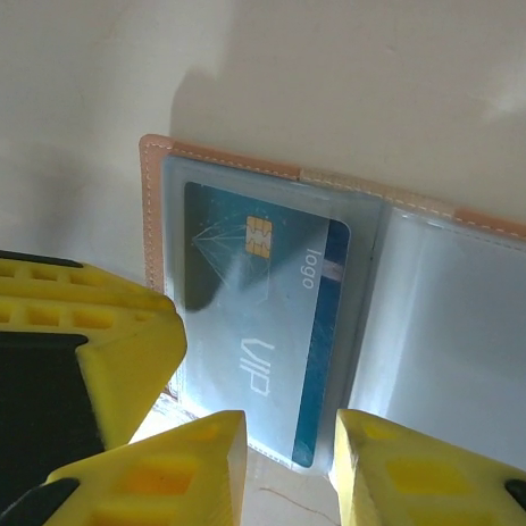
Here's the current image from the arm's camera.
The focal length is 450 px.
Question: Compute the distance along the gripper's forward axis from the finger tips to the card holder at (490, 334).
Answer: About 0.025 m along the axis.

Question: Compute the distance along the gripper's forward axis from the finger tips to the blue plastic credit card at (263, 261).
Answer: About 0.046 m along the axis.

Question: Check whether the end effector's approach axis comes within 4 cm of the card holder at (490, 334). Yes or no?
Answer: No

